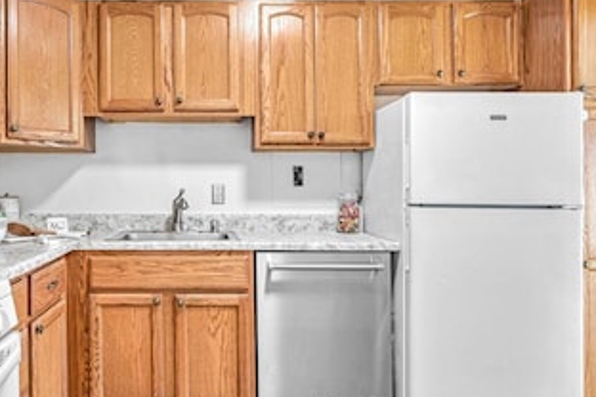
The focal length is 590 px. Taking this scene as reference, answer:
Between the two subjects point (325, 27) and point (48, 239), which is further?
point (325, 27)

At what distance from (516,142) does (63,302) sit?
6.66 ft

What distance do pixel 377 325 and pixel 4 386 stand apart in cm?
175

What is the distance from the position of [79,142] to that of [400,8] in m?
1.78

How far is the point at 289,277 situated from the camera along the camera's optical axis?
106 inches

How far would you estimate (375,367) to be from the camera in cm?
276

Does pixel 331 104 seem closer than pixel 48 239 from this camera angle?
No

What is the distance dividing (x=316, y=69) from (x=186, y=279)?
1.26 metres

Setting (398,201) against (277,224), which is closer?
(398,201)

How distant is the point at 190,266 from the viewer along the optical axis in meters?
2.62

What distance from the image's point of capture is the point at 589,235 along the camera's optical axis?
285 centimetres

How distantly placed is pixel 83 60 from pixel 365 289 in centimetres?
178

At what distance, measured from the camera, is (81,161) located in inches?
124

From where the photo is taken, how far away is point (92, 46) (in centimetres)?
287

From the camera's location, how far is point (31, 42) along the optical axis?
101 inches

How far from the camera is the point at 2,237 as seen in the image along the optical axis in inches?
92.5

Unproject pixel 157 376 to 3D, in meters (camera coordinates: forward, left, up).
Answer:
(2.61, 0.63, -0.80)

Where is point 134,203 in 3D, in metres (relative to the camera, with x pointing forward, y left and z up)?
(3.20, 0.91, -0.03)

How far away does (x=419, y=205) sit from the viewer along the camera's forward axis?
262 centimetres

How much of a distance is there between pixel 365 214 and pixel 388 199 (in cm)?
39

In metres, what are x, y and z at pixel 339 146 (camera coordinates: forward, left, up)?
(3.11, -0.20, 0.27)
